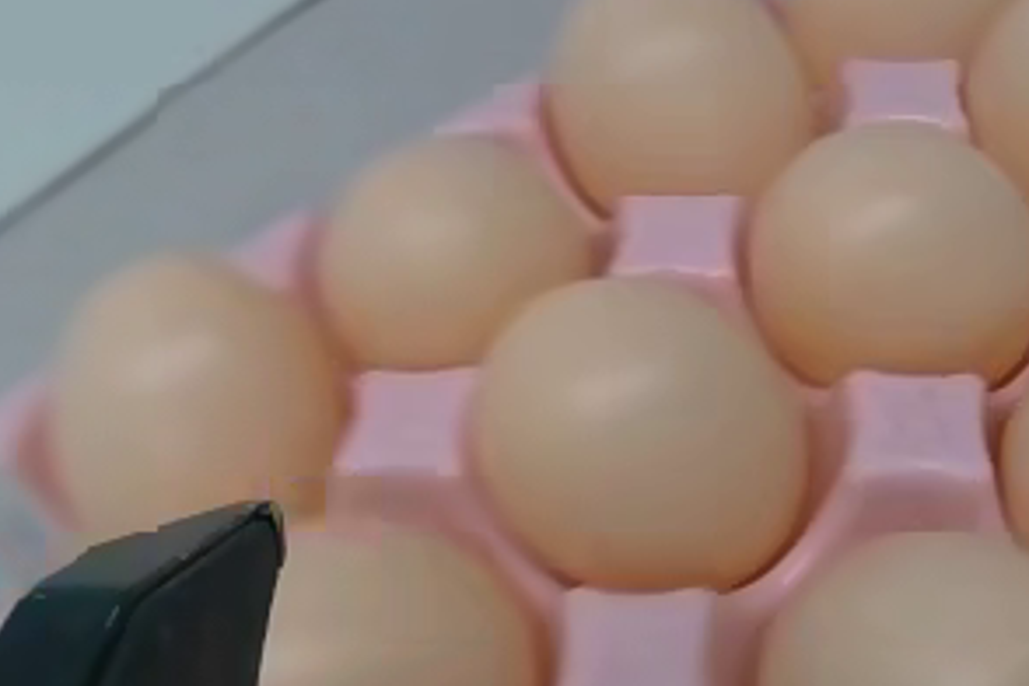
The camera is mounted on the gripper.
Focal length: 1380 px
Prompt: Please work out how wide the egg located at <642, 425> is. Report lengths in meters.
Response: around 0.041 m

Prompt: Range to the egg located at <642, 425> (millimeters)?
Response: around 159 mm

